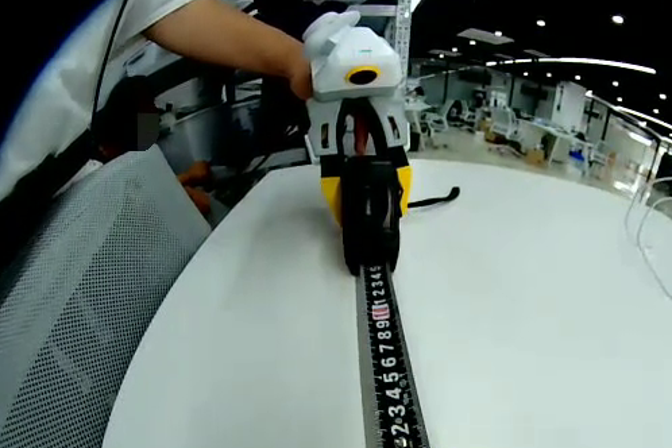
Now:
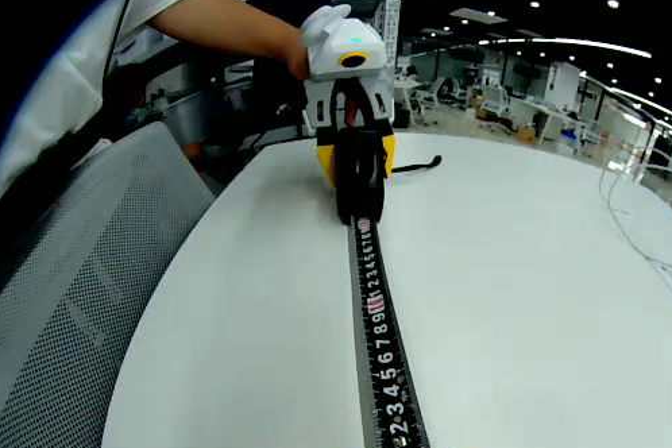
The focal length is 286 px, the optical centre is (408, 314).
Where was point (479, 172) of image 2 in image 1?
[498, 205]
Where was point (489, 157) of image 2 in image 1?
[506, 187]
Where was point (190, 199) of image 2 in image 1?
[185, 229]
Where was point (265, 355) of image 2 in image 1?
[260, 438]
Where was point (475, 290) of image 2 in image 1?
[503, 359]
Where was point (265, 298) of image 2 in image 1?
[260, 365]
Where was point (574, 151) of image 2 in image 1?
[582, 174]
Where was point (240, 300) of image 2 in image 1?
[232, 363]
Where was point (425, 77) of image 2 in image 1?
[434, 99]
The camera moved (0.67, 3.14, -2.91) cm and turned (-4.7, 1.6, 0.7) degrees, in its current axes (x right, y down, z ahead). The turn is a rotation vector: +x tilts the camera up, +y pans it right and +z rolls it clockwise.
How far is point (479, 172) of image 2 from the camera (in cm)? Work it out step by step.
Same point in image 1: (498, 205)
Lens distortion: too large to triangulate
Depth by eye ~ 38.4 cm
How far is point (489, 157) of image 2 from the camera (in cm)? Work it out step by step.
Same point in image 1: (506, 187)
Lens distortion: too large to triangulate
Depth by eye ~ 44.9 cm
